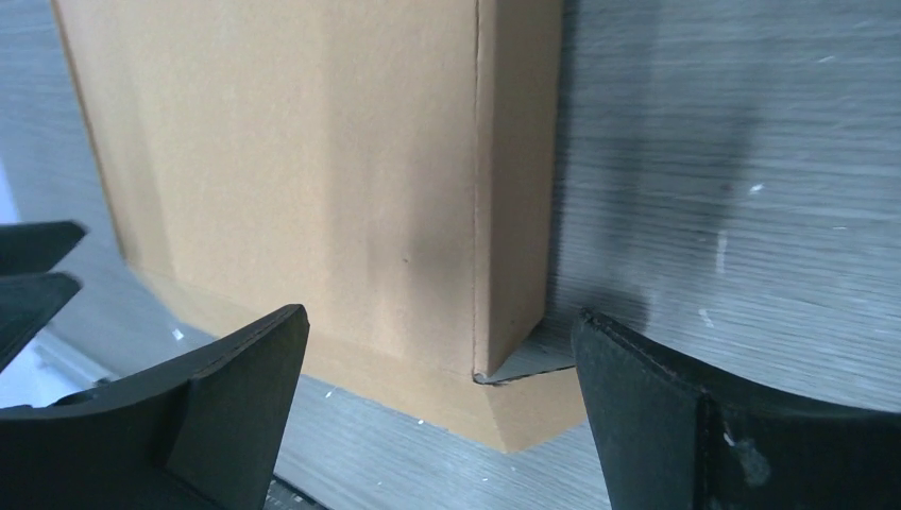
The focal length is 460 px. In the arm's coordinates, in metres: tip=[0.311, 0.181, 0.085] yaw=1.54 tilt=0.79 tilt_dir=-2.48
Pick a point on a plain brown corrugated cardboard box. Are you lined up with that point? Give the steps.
Plain brown corrugated cardboard box: pixel (323, 130)
Going straight down, the gripper lands at: (453, 305)
Gap right in the picture ≈ -0.056 m
Gap up in the picture ≈ 0.057 m
Picture right, in the arm's axes = (cos(yaw), sin(yaw)) = (cos(1.54), sin(1.54)) = (0.031, 1.000)
Picture up, in the arm's axes = (-sin(yaw), cos(yaw)) = (-1.000, 0.031)
Move = gap right * picture right + gap up * picture up = -0.056 * (0.031, 1.000) + 0.057 * (-1.000, 0.031) = (-0.059, -0.054) m
Target = tip + move = (0.311, 0.181) + (-0.059, -0.054) = (0.252, 0.127) m
Distance to move = sqrt((-0.059)^2 + (-0.054)^2) = 0.080 m
Lined up (within 0.02 m)? 0.080 >= 0.02, so no
